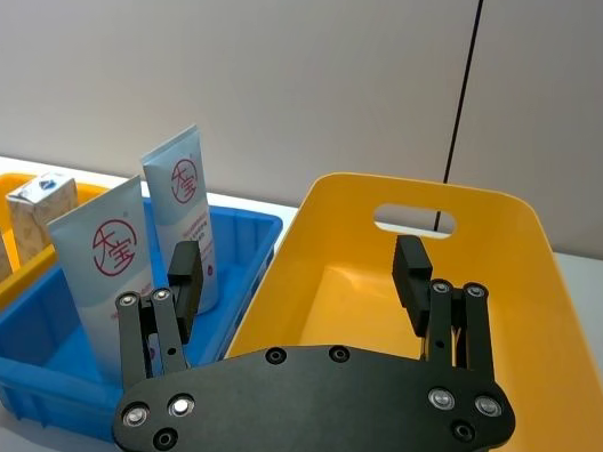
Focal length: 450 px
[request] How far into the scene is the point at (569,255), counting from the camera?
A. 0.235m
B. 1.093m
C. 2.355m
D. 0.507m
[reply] D
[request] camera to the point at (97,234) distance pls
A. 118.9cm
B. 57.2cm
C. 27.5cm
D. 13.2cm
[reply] C
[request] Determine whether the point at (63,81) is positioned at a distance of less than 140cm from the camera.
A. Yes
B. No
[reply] A
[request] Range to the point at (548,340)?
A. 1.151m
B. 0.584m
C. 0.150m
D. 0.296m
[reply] D
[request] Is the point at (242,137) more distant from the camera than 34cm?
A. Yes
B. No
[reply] A
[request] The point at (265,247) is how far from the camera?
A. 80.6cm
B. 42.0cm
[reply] B
